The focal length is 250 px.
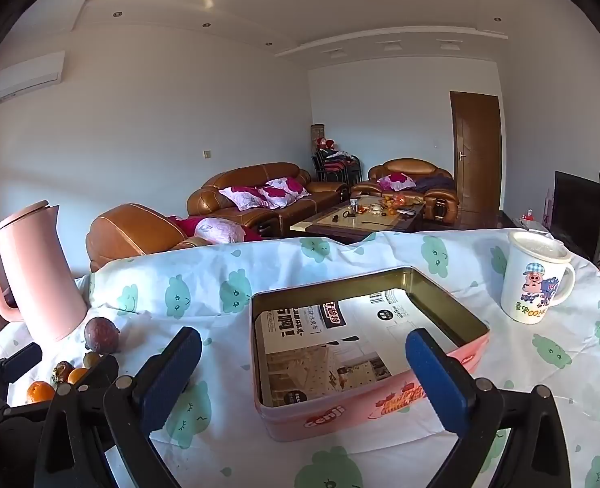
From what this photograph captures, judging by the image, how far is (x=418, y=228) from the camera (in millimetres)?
2021

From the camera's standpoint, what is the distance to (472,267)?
11.78 inches

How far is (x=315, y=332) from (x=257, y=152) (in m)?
3.49

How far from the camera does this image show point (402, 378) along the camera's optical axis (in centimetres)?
13.9

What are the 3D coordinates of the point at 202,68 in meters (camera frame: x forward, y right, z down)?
(2.322, -1.197, -2.185)

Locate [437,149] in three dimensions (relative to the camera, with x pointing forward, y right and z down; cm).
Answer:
(354.9, 232.1, -164.9)

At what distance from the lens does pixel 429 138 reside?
354.9 centimetres

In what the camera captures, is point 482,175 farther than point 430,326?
Yes

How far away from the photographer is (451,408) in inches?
2.25

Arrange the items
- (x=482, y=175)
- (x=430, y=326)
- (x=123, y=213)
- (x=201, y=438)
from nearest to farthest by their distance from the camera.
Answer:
(x=201, y=438) < (x=430, y=326) < (x=123, y=213) < (x=482, y=175)

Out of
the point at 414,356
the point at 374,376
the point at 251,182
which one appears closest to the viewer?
the point at 414,356

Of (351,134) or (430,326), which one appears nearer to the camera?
(430,326)

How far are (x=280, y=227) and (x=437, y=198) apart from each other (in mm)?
2111

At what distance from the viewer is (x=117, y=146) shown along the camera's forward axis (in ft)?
5.73

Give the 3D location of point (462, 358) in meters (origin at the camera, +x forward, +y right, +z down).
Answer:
(0.149, 0.128, 0.088)

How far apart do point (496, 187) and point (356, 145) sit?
2676 mm

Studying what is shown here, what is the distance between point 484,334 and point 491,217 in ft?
14.44

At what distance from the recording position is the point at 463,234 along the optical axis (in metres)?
0.33

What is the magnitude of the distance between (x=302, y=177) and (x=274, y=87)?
1630 mm

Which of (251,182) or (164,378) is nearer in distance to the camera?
(164,378)

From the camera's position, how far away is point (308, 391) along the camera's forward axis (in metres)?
0.18

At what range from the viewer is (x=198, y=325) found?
0.27m

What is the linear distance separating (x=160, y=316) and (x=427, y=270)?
15.04 inches
